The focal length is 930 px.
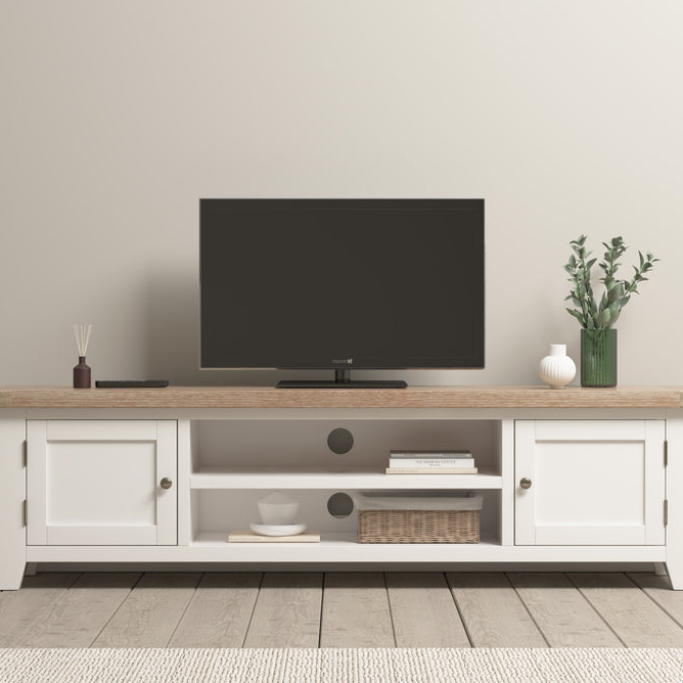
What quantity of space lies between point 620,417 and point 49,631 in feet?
5.80

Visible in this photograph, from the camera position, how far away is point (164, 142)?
3.23 meters

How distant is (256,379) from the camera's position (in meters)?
3.22

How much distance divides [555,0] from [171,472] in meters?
2.05

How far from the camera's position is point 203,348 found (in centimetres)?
301

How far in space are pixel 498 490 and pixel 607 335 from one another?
0.62 m

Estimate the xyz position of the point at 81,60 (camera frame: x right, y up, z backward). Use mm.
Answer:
(-896, 966, -3234)

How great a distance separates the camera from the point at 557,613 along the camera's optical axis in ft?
8.59

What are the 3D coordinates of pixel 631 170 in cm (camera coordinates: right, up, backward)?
(100, 59, -323)

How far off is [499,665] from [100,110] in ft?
7.35

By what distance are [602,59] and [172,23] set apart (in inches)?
58.6

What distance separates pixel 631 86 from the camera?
10.6 feet

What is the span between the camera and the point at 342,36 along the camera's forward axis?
3.23 metres

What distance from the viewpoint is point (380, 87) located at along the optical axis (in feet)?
10.6

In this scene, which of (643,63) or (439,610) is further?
(643,63)

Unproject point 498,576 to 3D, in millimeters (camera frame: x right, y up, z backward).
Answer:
(521, -779, -3069)

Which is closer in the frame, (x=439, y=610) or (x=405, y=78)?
(x=439, y=610)

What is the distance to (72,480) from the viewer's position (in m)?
2.88

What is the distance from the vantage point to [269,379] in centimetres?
323

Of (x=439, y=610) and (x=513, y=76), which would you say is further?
(x=513, y=76)

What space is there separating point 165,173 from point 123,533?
123 centimetres
